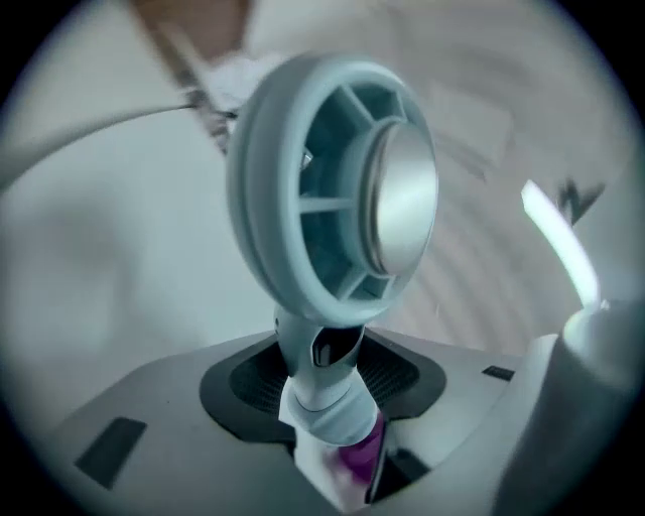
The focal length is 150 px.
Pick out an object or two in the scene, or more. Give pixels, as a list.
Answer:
- fan (323, 203)

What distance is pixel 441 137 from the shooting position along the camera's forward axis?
127.8 cm

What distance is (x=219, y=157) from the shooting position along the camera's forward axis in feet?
0.955
